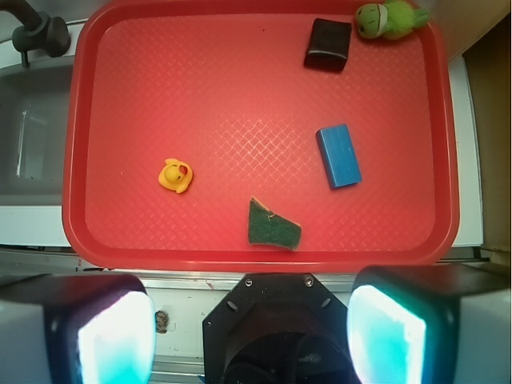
If the arm is centered on the sponge and needs to be centered on the green plush, does it move right or left in the camera view? Right.
To slide the sponge toward the green plush, which way should I push it, right or left, from the camera's view? Right.
If pixel rows were numbered from the bottom of the photo upward, which of the sponge or the blue block at 338,156 would sit on a higher-numbered row? The blue block.
